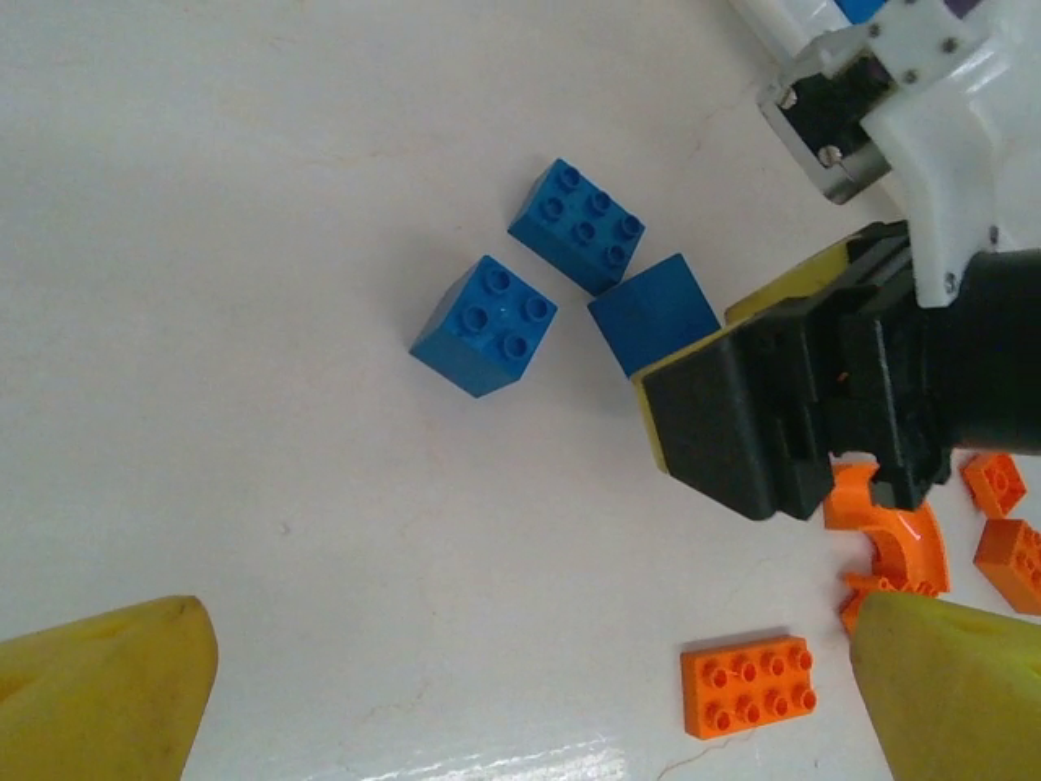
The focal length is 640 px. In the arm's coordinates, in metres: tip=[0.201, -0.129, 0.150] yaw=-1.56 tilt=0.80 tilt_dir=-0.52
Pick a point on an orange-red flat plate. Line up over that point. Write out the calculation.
Orange-red flat plate: pixel (749, 685)
Where the gripper would land: (343, 576)
Offset right in the picture: about 0.165 m
Offset up in the picture: about -0.049 m
Picture right, in the arm's axes = (cos(yaw), sin(yaw)) = (cos(-1.56), sin(-1.56)) = (0.011, -1.000)
Picture up, in the arm's axes = (-sin(yaw), cos(yaw)) = (1.000, 0.011)
Move = offset right * picture right + offset up * picture up = 0.165 * (0.011, -1.000) + (-0.049) * (1.000, 0.011) = (-0.047, -0.166) m
New position = tip + move = (0.201, -0.129) + (-0.047, -0.166) = (0.154, -0.295) m
Length of the move = sqrt((-0.047)^2 + (-0.166)^2) = 0.173 m
Lined up to begin with (within 0.02 m)? 0.173 >= 0.02, so no
